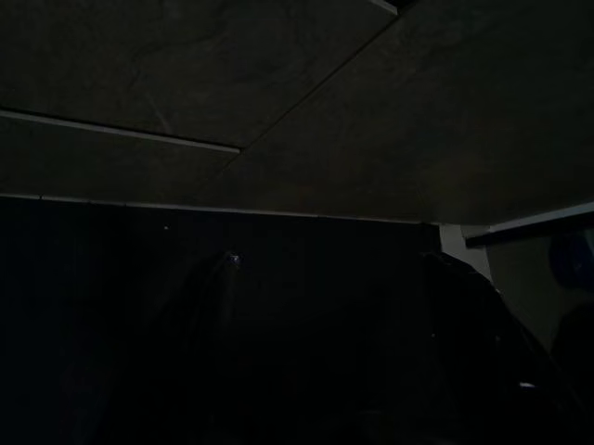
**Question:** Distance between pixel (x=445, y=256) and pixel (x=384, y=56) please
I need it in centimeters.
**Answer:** Around 26.8 centimeters.

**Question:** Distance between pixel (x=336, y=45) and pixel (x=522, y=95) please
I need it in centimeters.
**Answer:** Around 24.0 centimeters.

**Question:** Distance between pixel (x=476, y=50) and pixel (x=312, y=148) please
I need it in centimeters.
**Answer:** Around 21.9 centimeters.

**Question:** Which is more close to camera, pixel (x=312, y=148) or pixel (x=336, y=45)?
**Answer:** Pixel (x=336, y=45).

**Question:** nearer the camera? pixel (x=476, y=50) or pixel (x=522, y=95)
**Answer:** Pixel (x=476, y=50).

